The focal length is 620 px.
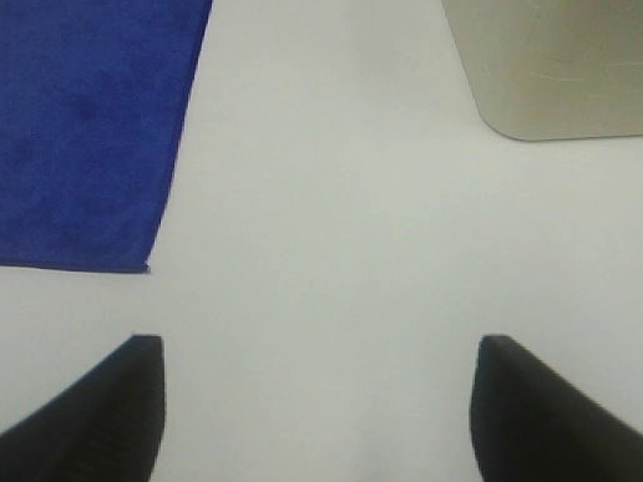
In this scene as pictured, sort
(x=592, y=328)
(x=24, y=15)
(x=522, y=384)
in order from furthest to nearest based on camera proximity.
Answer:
(x=24, y=15) → (x=592, y=328) → (x=522, y=384)

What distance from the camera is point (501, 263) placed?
0.359m

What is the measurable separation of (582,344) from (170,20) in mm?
353

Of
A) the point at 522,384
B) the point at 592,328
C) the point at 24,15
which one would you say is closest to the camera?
the point at 522,384

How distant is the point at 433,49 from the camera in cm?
44.3

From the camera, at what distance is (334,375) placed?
0.332m

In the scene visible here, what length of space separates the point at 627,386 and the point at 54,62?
1.352 ft

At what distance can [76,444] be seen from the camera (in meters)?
0.081

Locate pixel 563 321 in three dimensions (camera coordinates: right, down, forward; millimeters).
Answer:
(131, 43, 340)

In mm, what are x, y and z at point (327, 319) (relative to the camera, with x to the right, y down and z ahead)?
(3, 44, 348)

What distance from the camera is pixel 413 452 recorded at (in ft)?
1.024

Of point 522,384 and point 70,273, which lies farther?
point 70,273

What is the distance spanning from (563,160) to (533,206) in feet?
0.134

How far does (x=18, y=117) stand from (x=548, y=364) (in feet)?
1.186

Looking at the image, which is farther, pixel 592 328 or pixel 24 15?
pixel 24 15

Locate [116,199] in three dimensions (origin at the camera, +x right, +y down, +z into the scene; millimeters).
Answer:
(-126, -25, 384)

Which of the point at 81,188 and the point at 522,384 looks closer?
the point at 522,384

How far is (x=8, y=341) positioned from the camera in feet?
1.137

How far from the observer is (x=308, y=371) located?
33.4 centimetres

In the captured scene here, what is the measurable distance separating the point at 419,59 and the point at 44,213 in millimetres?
269

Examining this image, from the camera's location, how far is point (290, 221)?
37.9cm

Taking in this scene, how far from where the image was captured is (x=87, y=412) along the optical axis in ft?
0.287

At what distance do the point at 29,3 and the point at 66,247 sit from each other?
216 millimetres
